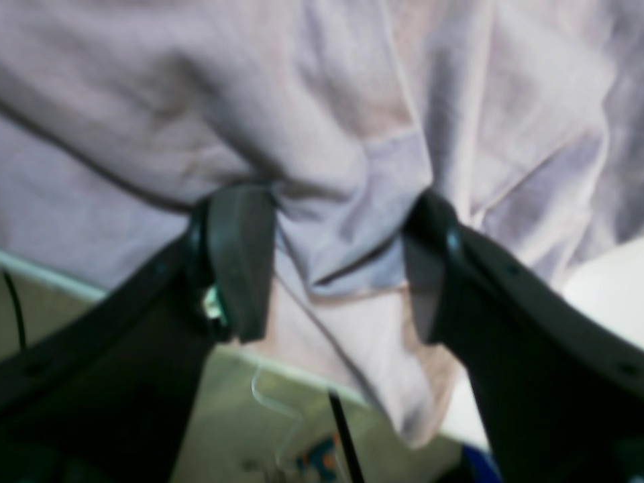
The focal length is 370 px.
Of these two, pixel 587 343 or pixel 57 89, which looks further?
pixel 57 89

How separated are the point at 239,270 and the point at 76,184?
0.058 metres

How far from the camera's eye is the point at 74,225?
0.352 ft

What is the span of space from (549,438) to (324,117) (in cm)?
8.8

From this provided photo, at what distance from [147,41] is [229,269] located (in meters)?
0.061

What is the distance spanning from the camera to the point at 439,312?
0.088 m

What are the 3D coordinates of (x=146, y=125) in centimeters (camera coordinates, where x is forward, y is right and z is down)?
(10.0, -4.7, -3.1)

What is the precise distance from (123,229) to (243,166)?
40mm

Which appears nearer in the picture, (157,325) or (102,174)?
(157,325)

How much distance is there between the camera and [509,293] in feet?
0.224

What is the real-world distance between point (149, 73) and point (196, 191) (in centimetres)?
3.2

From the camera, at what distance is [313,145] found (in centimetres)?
10.0

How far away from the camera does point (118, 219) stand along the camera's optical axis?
10.8 cm

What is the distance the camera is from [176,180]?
0.105 meters

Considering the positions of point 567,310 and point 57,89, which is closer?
point 567,310

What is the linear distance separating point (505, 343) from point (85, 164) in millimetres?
114

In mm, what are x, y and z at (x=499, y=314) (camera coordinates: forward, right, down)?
(70, 35, 14)

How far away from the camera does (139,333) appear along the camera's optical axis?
2.66 inches

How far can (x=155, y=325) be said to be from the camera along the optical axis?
72mm

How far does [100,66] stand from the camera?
94 mm

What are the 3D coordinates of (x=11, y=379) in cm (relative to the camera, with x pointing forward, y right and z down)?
(5.4, -4.4, 2.0)
